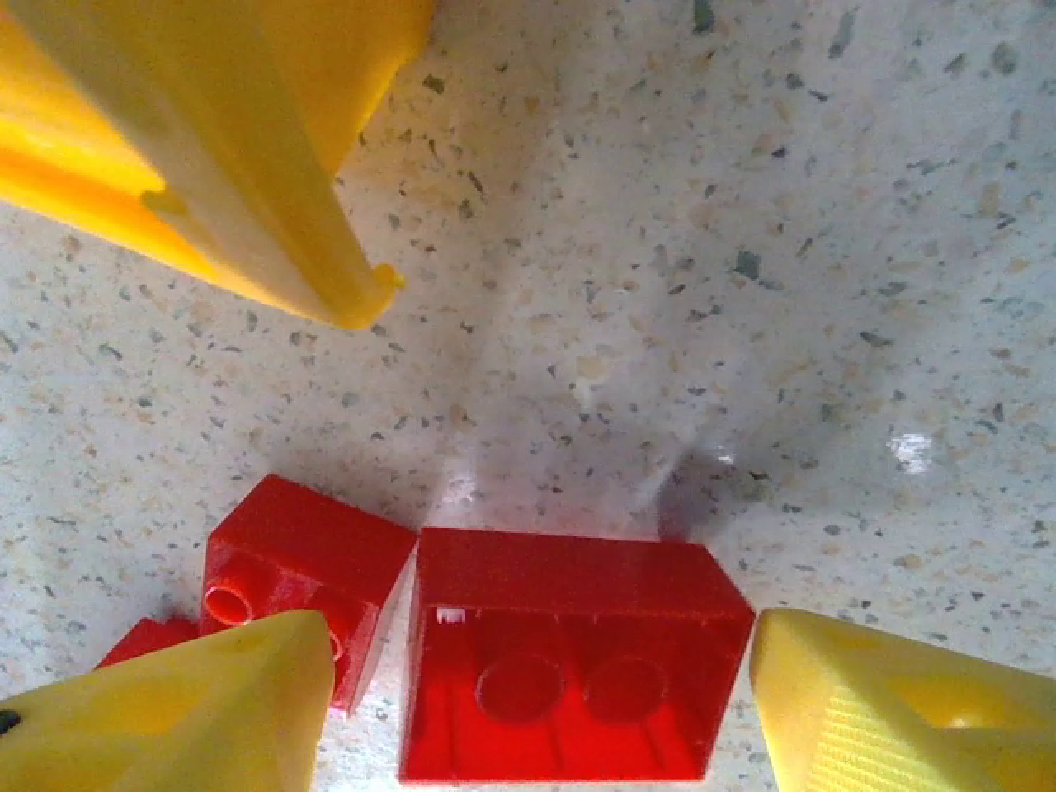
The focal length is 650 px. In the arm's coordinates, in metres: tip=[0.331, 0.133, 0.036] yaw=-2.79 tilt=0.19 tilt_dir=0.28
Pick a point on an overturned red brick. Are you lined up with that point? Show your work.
Overturned red brick: at (570, 660)
Going straight down, the gripper lands at: (540, 642)
Gap right in the image: about 0.004 m
Gap up in the image: about -0.003 m
Image right, in the arm's axes = (cos(yaw), sin(yaw)) = (cos(-2.79), sin(-2.79)) = (-0.939, -0.344)
Image up, in the arm's axes = (-sin(yaw), cos(yaw)) = (0.344, -0.939)
Move = gap right * image right + gap up * image up = 0.004 * (-0.939, -0.344) + (-0.003) * (0.344, -0.939) = (-0.005, 0.001) m
New position = tip + move = (0.331, 0.133) + (-0.005, 0.001) = (0.326, 0.134) m
Length of the move = sqrt((-0.005)^2 + 0.001^2) = 0.005 m
Lined up (within 0.02 m)? 0.005 < 0.02, so yes
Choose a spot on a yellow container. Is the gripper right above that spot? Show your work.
Yellow container: at (215, 149)
Going straight down, the gripper lands at: (540, 642)
Gap right in the image: about -0.016 m
Gap up in the image: about 0.069 m
Image right, in the arm's axes = (cos(yaw), sin(yaw)) = (cos(-2.79), sin(-2.79)) = (-0.939, -0.344)
Image up, in the arm's axes = (-sin(yaw), cos(yaw)) = (0.344, -0.939)
Move = gap right * image right + gap up * image up = -0.016 * (-0.939, -0.344) + 0.069 * (0.344, -0.939) = (0.039, -0.059) m
New position = tip + move = (0.331, 0.133) + (0.039, -0.059) = (0.370, 0.074) m
Length of the move = sqrt(0.039^2 + (-0.059)^2) = 0.071 m
Lined up (within 0.02 m)? 0.071 >= 0.02, so no
